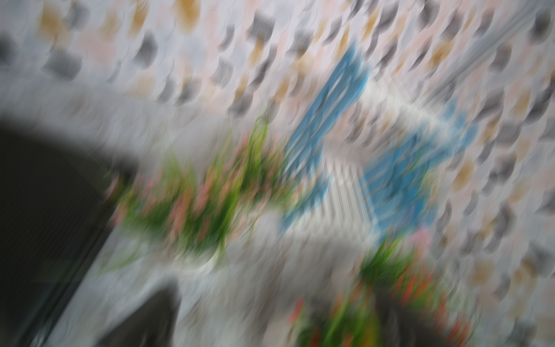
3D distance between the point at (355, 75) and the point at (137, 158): 42.2 centimetres
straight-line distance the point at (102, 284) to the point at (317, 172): 36.3 centimetres
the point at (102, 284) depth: 27.4 centimetres
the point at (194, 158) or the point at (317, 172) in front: The point at (317, 172)
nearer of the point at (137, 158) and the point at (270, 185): The point at (270, 185)
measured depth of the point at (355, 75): 31.7 centimetres
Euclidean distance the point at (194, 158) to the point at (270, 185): 21.2 centimetres
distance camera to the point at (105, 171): 29.0 centimetres
